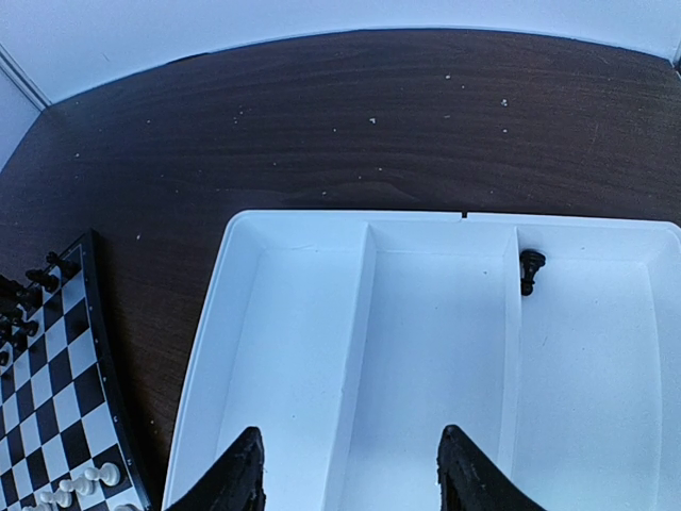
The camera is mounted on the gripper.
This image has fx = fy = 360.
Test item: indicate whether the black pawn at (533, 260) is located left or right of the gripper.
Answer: Right.
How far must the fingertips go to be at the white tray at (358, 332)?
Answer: Roughly 9.6 cm.
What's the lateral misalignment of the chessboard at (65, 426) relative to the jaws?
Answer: Left: 21.3 cm.
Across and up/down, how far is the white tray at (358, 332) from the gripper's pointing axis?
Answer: Right: 0.5 cm, down: 2.7 cm.
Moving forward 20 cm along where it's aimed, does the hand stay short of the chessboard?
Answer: No.
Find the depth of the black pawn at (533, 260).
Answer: Roughly 18.6 cm.
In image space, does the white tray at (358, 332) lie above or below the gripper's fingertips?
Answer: Above.
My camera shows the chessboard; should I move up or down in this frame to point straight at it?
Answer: Down.
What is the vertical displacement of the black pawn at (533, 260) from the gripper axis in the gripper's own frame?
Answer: Up: 0.8 cm.
